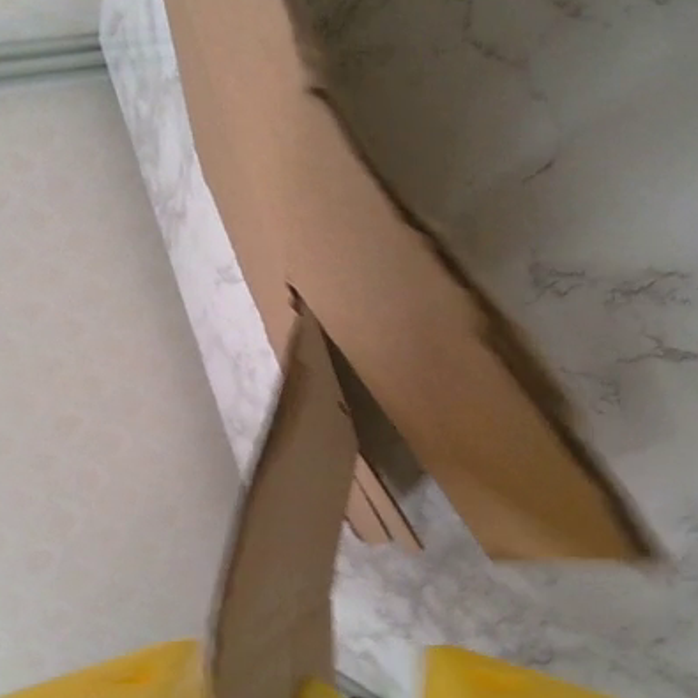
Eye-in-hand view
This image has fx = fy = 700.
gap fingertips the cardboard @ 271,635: 6.6 centimetres
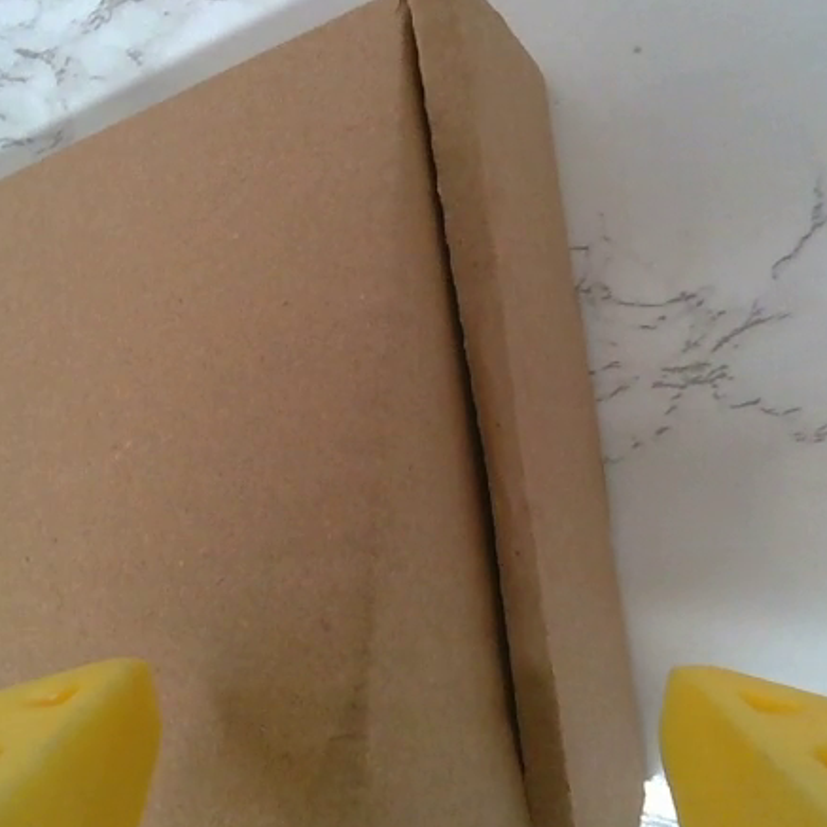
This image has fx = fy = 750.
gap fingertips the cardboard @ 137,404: 7.3 centimetres
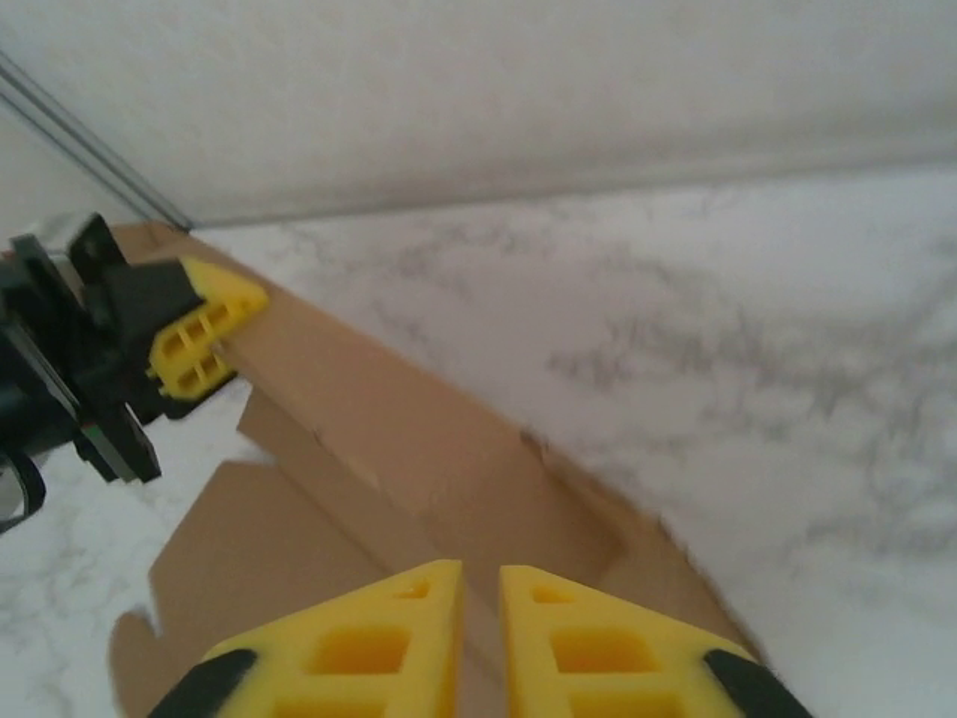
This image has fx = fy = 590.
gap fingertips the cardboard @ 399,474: 10.0 centimetres
